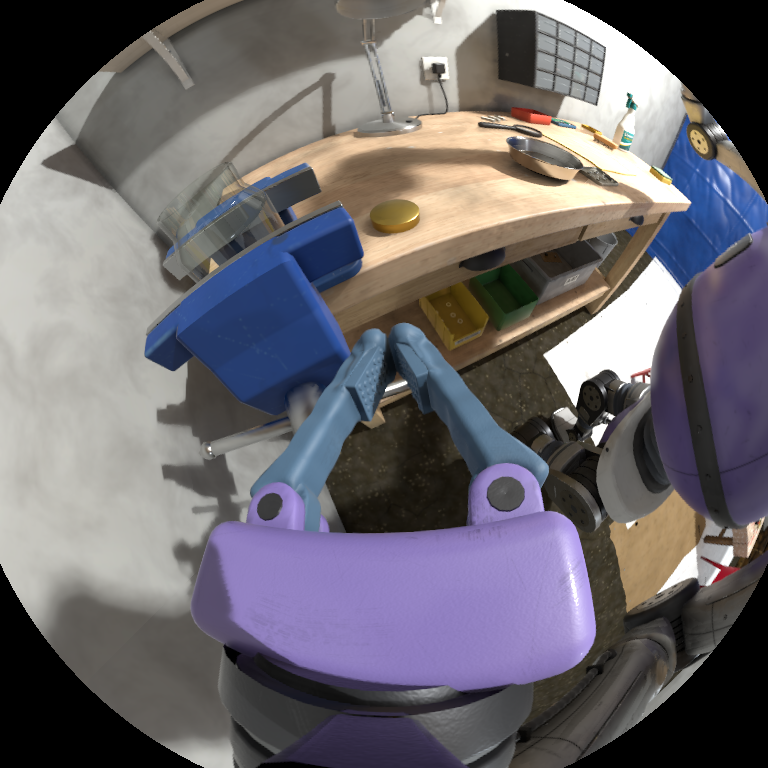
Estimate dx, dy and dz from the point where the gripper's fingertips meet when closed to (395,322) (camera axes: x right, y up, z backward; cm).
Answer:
(3.9, 21.6, -82.1)

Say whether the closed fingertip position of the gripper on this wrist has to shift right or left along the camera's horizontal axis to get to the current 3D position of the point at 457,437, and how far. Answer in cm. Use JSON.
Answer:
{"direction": "right", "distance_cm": 1.9}

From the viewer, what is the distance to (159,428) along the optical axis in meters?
0.354

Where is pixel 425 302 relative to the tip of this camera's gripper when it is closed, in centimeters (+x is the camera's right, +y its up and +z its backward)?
(14.1, 26.7, -72.3)

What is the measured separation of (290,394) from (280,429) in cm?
2.3

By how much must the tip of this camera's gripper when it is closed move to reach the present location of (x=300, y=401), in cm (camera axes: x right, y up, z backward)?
(-5.5, -2.9, -1.2)

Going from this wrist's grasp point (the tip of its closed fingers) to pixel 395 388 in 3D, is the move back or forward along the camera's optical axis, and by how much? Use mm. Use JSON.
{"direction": "forward", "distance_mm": 36}

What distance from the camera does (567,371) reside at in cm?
101.2

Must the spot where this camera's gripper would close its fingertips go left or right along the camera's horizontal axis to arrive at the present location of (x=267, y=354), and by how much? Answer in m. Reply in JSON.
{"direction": "left", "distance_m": 0.069}

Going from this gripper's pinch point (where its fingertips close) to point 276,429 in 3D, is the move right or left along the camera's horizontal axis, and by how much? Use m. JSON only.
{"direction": "left", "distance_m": 0.071}

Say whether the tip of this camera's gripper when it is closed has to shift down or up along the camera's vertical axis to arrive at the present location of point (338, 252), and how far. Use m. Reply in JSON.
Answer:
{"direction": "up", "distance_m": 0.047}

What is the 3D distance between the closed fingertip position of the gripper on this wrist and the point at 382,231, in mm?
208

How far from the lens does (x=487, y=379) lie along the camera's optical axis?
42.28 inches

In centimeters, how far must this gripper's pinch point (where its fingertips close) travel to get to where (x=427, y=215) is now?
23.8

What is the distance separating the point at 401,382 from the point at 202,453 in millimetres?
142

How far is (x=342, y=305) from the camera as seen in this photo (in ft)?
0.939

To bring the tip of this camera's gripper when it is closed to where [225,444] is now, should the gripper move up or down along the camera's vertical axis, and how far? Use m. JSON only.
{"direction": "down", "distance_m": 0.057}

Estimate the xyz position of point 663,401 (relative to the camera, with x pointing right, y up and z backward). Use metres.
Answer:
(0.344, -0.022, -0.177)

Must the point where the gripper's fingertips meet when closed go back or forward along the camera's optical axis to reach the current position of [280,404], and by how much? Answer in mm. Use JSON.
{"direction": "forward", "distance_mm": 33}
